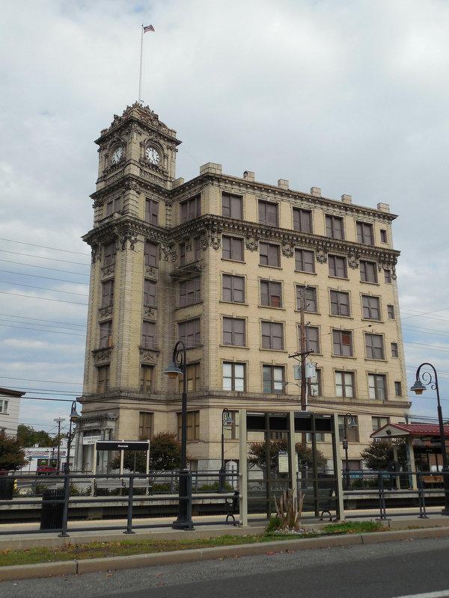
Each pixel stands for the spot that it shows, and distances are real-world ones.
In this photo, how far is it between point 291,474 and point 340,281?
40398 mm

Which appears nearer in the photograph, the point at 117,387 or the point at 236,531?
the point at 236,531

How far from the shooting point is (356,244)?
56.9m

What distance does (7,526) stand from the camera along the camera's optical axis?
61.1ft

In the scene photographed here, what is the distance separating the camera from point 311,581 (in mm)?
9656

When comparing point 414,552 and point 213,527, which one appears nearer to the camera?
point 414,552

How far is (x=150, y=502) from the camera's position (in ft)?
74.9

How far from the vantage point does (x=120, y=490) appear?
30.1 meters

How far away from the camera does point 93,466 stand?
4456 cm

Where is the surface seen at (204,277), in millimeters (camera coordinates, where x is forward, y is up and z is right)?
(49625, 1824, -1696)

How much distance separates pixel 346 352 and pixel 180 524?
40.9 metres

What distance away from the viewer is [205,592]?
29.6ft

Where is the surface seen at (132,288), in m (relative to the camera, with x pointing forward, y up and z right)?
(49.56, 0.93, -7.83)

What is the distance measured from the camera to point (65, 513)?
44.5 feet

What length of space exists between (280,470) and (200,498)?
2.71m

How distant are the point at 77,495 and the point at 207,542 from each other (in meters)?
18.9

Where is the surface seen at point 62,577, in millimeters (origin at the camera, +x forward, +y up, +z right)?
(10406, -4999, -2906)

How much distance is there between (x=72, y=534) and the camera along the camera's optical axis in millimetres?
13859

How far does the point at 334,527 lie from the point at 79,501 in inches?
310

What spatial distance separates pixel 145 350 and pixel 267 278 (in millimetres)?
12587

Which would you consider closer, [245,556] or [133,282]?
[245,556]

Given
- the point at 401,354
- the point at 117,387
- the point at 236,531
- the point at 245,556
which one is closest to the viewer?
the point at 245,556

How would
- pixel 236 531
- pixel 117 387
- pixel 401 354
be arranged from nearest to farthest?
pixel 236 531
pixel 117 387
pixel 401 354
